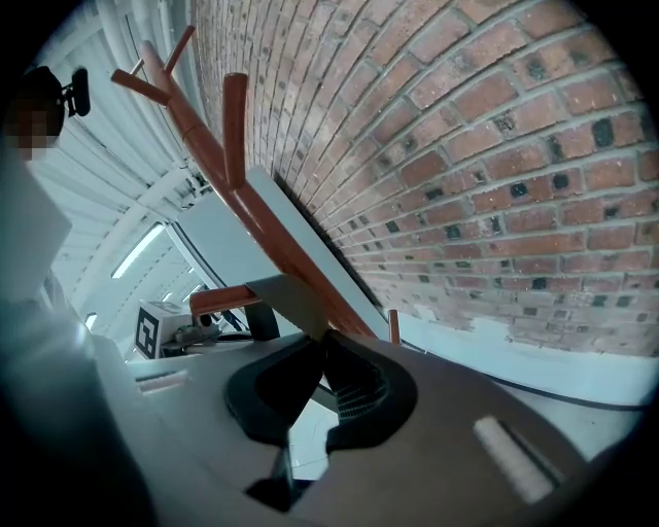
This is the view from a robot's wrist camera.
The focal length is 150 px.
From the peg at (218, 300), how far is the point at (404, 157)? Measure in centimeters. 40.8 cm.
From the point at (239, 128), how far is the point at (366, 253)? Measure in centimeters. 65.6 cm.
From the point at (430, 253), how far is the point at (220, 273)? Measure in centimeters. 80.0 cm.
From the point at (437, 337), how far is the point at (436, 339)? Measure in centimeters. 3.3 cm.
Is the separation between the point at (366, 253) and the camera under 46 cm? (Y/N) N.
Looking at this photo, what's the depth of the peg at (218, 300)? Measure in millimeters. 106 mm.
